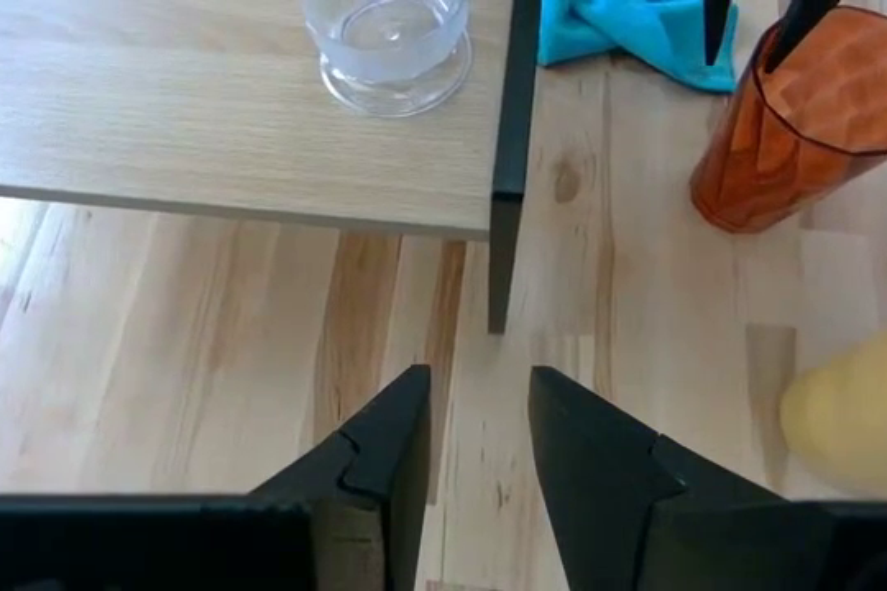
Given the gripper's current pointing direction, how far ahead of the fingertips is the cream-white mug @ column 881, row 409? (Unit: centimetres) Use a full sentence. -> Looking down the gripper's axis, the fingertips are behind the cream-white mug @ column 881, row 409 by 10.8 cm.
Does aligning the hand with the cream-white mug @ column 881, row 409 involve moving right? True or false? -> True
